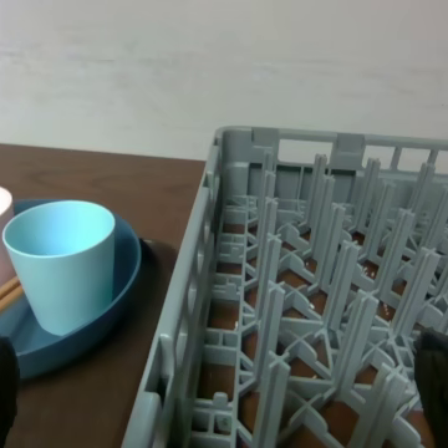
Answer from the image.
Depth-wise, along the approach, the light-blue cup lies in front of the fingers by 8.2 inches.
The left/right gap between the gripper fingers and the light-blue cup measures 4.7 inches left.
